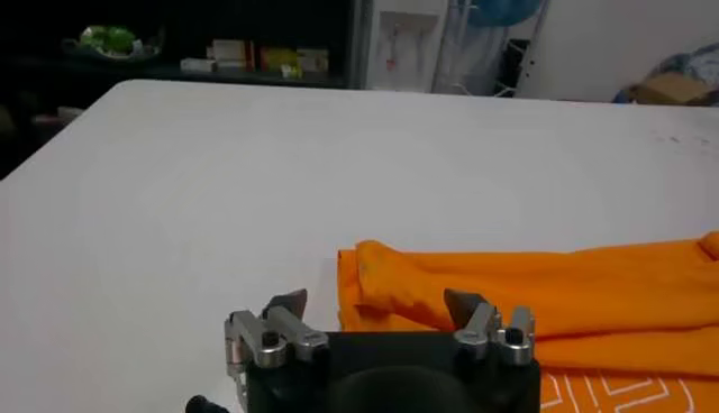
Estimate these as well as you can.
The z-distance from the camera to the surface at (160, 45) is 1.63 m.
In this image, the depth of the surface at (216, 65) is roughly 1.63 m.
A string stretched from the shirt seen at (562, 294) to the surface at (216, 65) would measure 1.72 m.
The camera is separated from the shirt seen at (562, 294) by 0.29 m.
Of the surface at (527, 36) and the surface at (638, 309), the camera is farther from the surface at (527, 36).
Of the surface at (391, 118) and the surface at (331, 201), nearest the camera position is the surface at (331, 201).
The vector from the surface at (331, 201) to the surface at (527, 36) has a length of 1.96 m.
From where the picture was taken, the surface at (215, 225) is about 0.32 m away.
